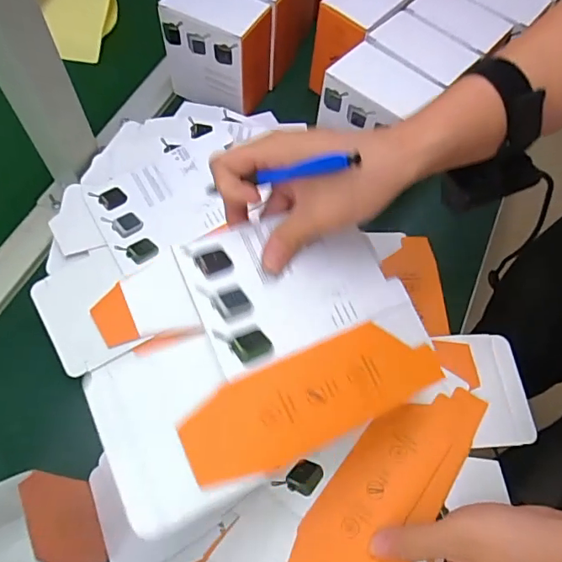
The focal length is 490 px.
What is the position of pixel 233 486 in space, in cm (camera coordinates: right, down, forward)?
(-2.7, 11.7, 27.8)

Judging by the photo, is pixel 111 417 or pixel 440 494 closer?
pixel 111 417

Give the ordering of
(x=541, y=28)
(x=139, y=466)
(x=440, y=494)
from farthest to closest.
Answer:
(x=440, y=494)
(x=541, y=28)
(x=139, y=466)

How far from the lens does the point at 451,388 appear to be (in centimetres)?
40.9

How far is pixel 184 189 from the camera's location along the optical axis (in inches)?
18.36

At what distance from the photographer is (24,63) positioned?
1.290 feet

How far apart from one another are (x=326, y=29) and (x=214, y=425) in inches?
17.00

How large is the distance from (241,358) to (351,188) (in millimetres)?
129

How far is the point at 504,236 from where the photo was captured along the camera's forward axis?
59.3 centimetres

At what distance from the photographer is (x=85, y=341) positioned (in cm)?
41.4

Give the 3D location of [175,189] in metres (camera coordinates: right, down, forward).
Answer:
(-0.101, -0.087, 0.466)

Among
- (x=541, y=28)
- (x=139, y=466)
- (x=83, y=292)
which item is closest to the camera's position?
(x=139, y=466)

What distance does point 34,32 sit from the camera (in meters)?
0.37

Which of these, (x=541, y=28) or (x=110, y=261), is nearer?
(x=541, y=28)

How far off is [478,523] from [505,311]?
0.39m

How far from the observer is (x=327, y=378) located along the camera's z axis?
0.32 m

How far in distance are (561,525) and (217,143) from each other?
41.4 centimetres

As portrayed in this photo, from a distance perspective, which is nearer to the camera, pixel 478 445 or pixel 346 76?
pixel 478 445

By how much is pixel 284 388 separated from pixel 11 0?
333mm

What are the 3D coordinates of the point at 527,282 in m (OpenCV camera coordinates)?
(0.318, 0.002, 0.628)

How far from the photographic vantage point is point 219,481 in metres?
0.28

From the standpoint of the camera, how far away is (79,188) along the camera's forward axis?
0.47m

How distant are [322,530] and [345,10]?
477 mm
